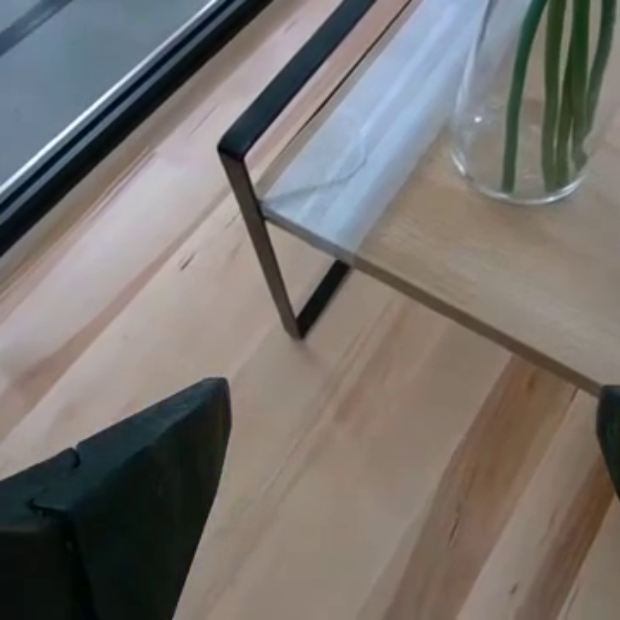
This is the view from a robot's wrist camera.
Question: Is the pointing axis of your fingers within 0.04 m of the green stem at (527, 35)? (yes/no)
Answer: no

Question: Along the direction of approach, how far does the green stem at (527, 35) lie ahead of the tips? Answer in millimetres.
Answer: 97

